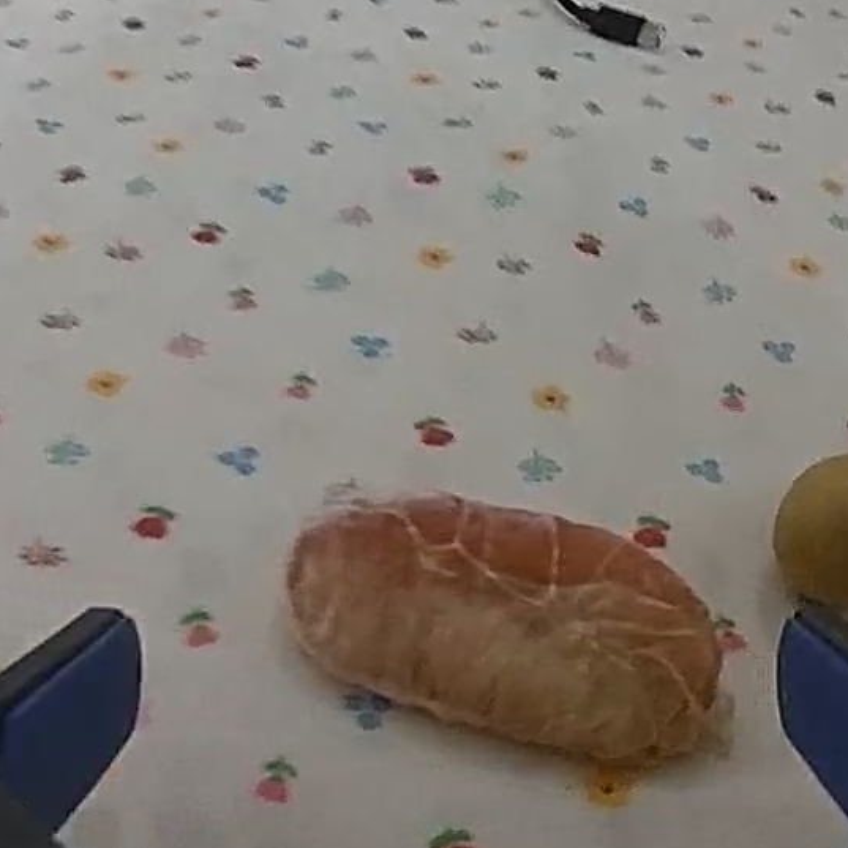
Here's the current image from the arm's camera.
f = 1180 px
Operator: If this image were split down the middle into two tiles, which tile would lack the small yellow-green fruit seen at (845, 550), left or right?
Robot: left
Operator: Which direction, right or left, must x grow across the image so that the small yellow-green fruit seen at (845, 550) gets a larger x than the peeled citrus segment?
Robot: right
